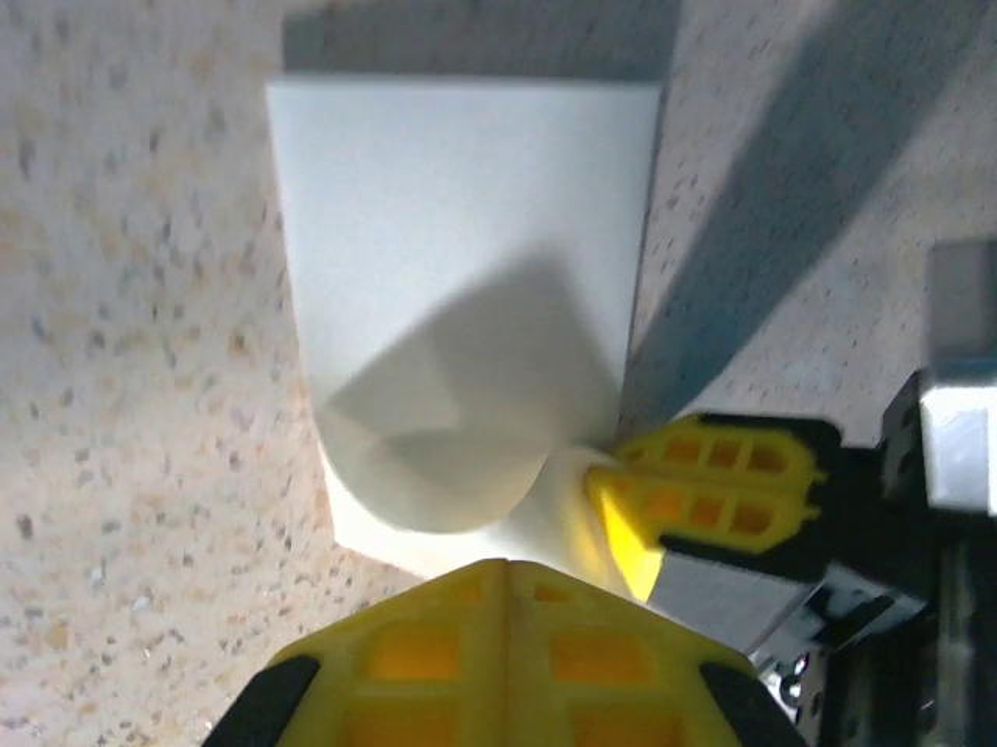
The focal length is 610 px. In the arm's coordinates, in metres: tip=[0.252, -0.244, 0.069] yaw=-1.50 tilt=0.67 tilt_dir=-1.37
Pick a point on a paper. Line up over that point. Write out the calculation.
Paper: at (465, 210)
Going straight down, the gripper lands at: (344, 445)
Gap right in the image ≈ 0.034 m
Gap up in the image ≈ 0.049 m
Image right, in the arm's axes = (cos(yaw), sin(yaw)) = (cos(-1.50), sin(-1.50)) = (0.071, -0.997)
Image up, in the arm's axes = (-sin(yaw), cos(yaw)) = (0.997, 0.071)
Move = gap right × image right + gap up × image up = 0.034 × (0.071, -0.997) + 0.049 × (0.997, 0.071) = (0.051, -0.030) m
Goal = tip + move = (0.252, -0.244) + (0.051, -0.030) = (0.303, -0.274) m
Length of the move = √(0.051² + (-0.030)²) = 0.059 m
Lined up to begin with (within 0.02 m)? 0.059 ≥ 0.02, so no
